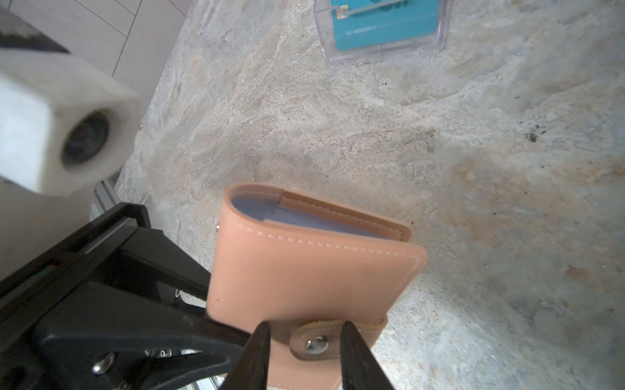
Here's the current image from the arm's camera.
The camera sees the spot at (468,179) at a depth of 16.3 centimeters.
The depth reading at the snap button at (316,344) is 9.4 centimeters.
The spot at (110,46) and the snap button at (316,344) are 56.6 centimeters apart.
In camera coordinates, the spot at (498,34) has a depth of 16.6 centimeters.
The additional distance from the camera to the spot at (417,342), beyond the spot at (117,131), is 8.9 centimeters.
